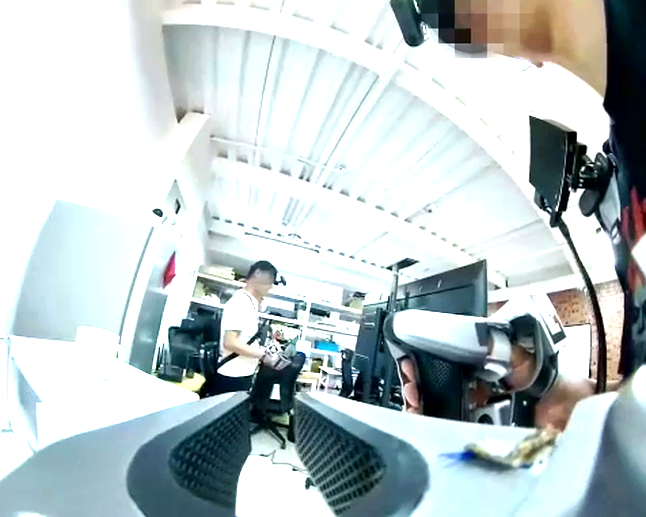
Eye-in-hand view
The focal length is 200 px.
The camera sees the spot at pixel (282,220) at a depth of 11 ft.
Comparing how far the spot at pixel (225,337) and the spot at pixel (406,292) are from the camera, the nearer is the spot at pixel (225,337).
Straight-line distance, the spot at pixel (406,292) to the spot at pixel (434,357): 5 ft.
